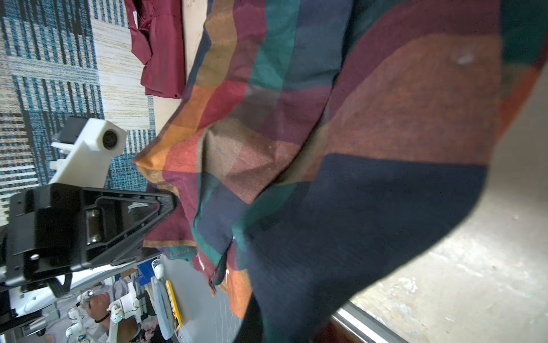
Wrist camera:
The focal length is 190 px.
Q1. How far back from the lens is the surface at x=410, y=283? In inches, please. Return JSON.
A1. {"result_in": 6.4}

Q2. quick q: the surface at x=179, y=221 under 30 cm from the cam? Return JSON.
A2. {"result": true}

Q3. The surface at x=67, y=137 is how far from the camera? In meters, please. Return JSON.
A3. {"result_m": 0.197}

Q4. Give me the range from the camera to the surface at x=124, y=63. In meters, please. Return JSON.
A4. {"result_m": 0.538}

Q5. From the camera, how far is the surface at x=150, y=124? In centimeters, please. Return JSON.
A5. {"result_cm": 62.0}

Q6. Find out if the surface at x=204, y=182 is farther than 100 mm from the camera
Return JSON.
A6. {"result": true}

